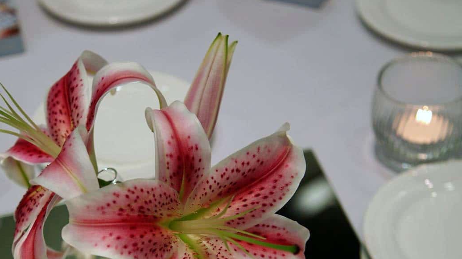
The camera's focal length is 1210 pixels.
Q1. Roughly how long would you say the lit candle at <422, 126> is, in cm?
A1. My estimate is 4.5 centimeters.

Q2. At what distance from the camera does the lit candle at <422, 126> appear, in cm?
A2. Looks like 92.7 centimeters.

